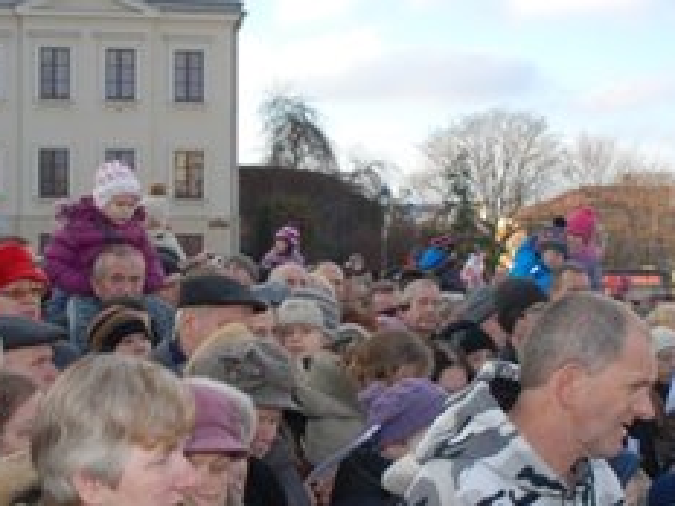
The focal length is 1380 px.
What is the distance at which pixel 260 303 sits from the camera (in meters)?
6.30

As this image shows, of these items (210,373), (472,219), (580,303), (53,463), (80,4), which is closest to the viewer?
(53,463)

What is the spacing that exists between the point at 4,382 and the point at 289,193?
153ft

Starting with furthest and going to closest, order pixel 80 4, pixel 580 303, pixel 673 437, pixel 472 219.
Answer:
1. pixel 80 4
2. pixel 472 219
3. pixel 673 437
4. pixel 580 303

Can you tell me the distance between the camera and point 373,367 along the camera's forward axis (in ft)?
19.7

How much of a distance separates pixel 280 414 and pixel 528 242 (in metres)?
6.05

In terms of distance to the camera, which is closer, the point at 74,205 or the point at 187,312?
the point at 187,312

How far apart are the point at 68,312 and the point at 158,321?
2.69ft

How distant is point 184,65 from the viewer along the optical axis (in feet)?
161

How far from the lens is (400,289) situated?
12450 millimetres

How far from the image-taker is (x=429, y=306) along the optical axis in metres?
9.37

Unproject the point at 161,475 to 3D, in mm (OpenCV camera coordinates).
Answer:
(-387, 489, 2993)

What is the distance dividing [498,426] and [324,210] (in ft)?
153

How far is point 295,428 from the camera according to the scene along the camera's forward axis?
5.64 m

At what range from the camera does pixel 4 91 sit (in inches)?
1909

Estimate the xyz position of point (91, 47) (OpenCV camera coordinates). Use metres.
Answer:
(-8.63, -7.17, 48.57)

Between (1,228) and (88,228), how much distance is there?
41393 mm

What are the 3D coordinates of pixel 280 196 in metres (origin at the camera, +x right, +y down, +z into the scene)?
(-2.10, -2.07, 50.87)

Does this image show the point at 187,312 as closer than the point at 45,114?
Yes

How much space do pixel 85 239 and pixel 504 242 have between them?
17.0 m

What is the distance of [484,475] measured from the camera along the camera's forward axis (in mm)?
3352

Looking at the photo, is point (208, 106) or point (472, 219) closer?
point (472, 219)

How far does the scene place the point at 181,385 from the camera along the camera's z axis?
3192mm
